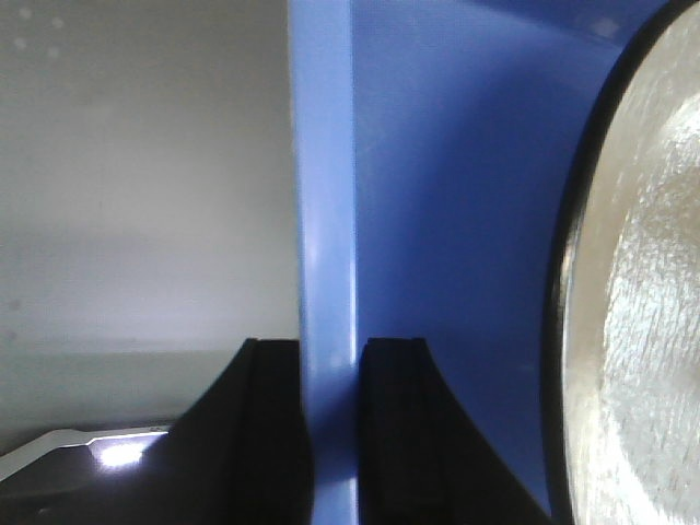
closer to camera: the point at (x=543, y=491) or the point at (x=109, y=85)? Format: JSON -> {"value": "point at (x=543, y=491)"}
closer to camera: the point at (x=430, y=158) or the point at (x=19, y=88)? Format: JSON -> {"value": "point at (x=430, y=158)"}
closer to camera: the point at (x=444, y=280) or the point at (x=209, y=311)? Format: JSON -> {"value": "point at (x=444, y=280)"}
